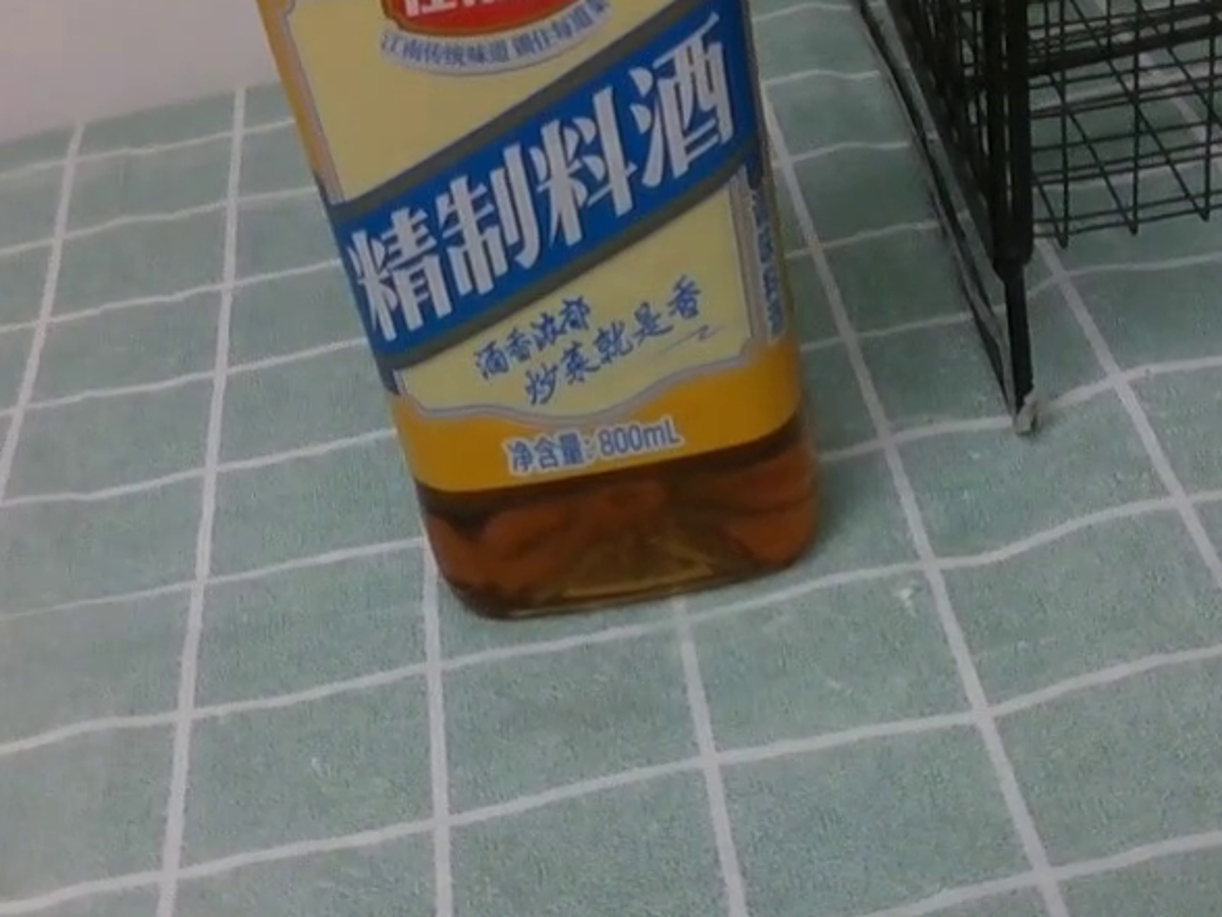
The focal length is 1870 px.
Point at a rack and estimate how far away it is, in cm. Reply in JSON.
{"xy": [1183, 42], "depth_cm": 46.4}
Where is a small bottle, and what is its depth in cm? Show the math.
Location: (508, 17)
Endpoints: (338, 248), (776, 181)
Span in pixels = sqrt((776 - 338)**2 + (248 - 181)**2) = 443 px
Actual span ~ 7.3 cm
Depth = focal length * actual span / span in pixels = 1870 * 7.3 / 443 = 30.8 cm
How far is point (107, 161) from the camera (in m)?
0.543
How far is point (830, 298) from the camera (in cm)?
42.7
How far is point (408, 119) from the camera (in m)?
0.294
